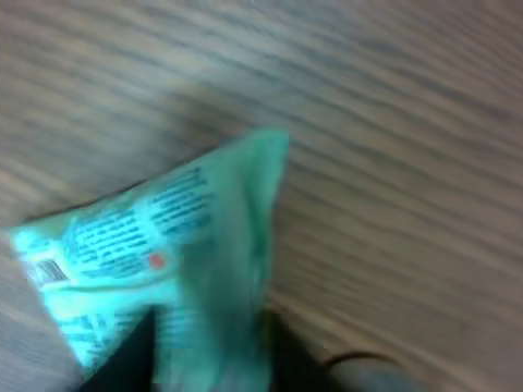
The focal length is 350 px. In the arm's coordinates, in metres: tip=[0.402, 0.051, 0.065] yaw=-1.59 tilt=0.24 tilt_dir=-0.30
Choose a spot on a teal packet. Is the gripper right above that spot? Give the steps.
Teal packet: at (165, 246)
Spot straight below the gripper: (206, 243)
Gap right in the image ≈ -0.018 m
Gap up in the image ≈ -0.001 m
Image right, in the arm's axes = (cos(yaw), sin(yaw)) = (cos(-1.59), sin(-1.59)) = (-0.019, -1.000)
Image up, in the arm's axes = (-sin(yaw), cos(yaw)) = (1.000, -0.019)
Move = gap right × image right + gap up × image up = -0.018 × (-0.019, -1.000) + (-0.001) × (1.000, -0.019) = (-0.001, 0.018) m
Goal = tip + move = (0.402, 0.051) + (-0.001, 0.018) = (0.401, 0.069) m
Length of the move = √((-0.001)² + 0.018²) = 0.018 m
Lined up (within 0.02 m)? 0.018 < 0.02, so yes
